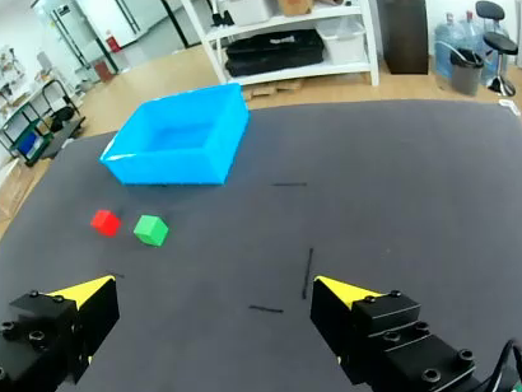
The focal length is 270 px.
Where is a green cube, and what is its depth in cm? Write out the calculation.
Pixel: (152, 229)
Endpoints: (137, 223), (166, 237)
Size in the image = √((166 - 137)² + (237 - 223)²) = 32 px
Physical size ≈ 4.4 cm
Depth = focal length · physical size / size in the image = 270 · 4.4 / 32 = 37.1 cm
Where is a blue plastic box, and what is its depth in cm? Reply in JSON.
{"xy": [180, 139], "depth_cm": 51.3}
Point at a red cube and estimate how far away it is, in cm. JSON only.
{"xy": [106, 223], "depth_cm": 40.1}
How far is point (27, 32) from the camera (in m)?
3.200
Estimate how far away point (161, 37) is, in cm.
345.6
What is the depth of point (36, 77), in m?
3.552
